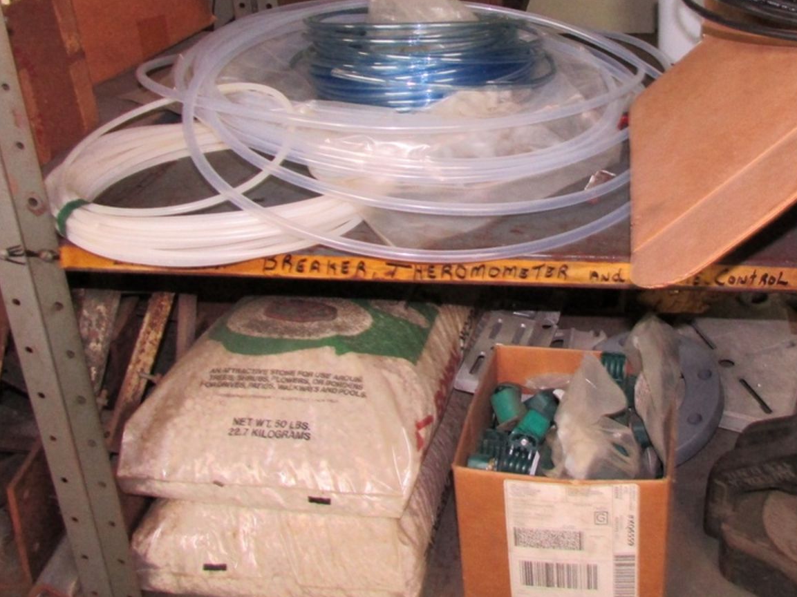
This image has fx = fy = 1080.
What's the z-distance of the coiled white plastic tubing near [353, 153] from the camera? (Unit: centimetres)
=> ~97.0 cm
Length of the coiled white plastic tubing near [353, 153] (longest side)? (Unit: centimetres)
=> ~52.6 cm
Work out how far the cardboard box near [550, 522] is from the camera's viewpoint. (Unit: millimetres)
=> ~1022 mm
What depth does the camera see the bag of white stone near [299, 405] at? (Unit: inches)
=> ~42.6 in
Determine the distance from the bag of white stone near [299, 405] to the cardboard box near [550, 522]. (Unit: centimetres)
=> ~27.6 cm
